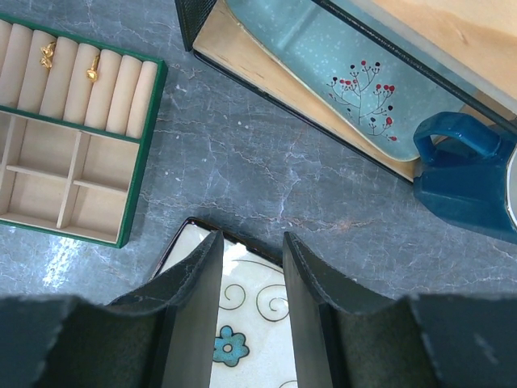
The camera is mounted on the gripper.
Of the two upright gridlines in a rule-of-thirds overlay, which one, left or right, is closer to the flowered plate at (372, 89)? Right.
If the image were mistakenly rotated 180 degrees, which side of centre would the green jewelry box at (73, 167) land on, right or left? Right.
